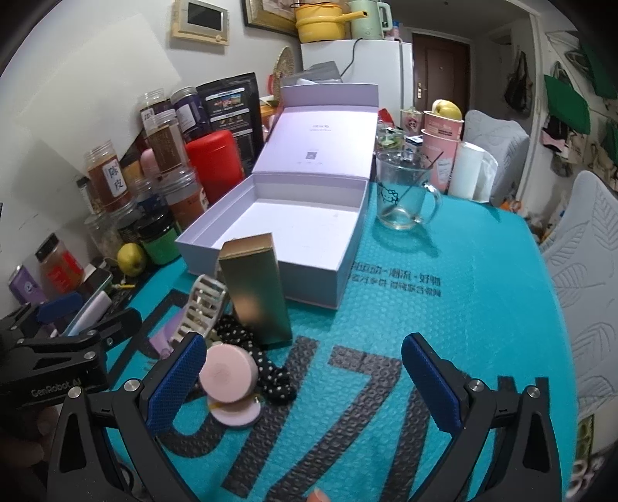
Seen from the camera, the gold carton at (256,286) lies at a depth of 190 millimetres.
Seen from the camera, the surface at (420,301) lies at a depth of 249 millimetres.
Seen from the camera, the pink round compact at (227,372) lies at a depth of 170 millimetres.
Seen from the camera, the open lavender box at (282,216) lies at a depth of 403 millimetres.
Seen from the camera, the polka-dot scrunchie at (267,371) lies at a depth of 183 millimetres.
